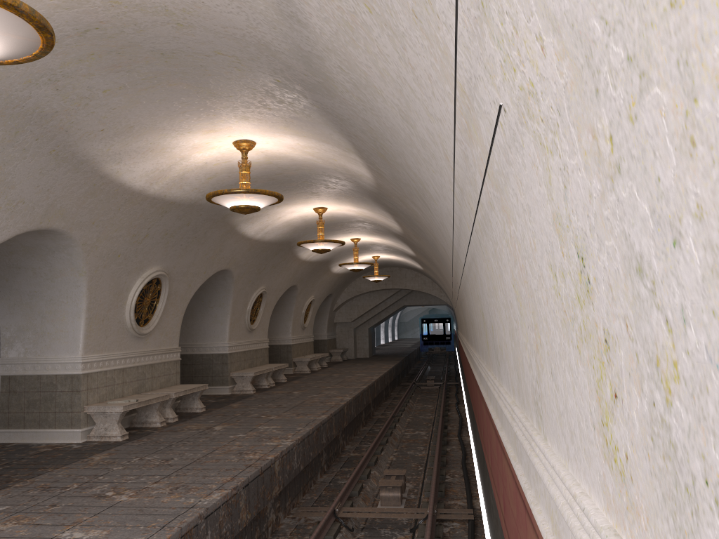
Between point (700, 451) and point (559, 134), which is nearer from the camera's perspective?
point (700, 451)

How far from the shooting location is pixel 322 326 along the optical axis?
26.8m

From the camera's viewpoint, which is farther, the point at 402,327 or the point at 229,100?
the point at 402,327

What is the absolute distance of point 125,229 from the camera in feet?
29.8

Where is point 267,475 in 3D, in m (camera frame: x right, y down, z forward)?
(-1.07, 2.40, 7.27)

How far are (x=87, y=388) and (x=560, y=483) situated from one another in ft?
29.5

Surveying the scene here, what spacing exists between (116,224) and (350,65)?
599 centimetres

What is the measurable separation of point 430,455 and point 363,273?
15.1 m

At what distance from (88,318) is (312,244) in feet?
15.7

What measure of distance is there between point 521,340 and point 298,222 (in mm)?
12181

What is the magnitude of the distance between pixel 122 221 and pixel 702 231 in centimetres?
915

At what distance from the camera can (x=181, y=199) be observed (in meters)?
9.62

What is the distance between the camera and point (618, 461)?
0.91 metres

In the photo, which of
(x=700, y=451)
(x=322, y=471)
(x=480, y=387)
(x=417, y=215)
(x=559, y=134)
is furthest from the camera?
(x=322, y=471)

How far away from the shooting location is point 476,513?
8433 mm

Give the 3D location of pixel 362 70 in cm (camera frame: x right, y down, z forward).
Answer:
(2, -118, 369)

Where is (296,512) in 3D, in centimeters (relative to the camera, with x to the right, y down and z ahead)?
(-85, 328, 840)

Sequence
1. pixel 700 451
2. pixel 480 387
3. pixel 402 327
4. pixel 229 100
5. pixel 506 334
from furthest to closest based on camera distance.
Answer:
pixel 402 327 > pixel 229 100 > pixel 480 387 > pixel 506 334 > pixel 700 451

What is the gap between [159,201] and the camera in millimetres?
9189

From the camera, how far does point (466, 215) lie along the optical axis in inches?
122

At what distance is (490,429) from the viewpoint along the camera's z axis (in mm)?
4692

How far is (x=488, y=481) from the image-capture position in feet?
24.5

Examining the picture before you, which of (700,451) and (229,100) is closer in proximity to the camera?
(700,451)
